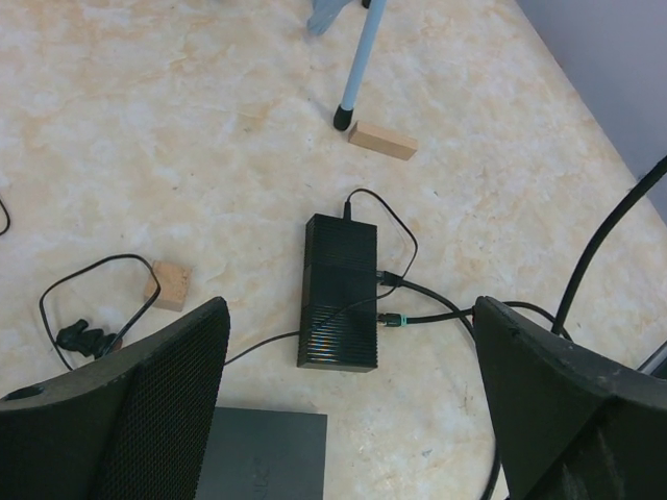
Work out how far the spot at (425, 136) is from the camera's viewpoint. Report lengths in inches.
21.8 inches.
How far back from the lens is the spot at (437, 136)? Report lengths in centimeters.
56.0 centimeters.
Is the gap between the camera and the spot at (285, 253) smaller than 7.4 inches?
No.
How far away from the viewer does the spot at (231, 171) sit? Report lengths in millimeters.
443 millimeters.
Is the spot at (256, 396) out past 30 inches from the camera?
No.
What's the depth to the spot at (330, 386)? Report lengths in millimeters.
401 millimeters.
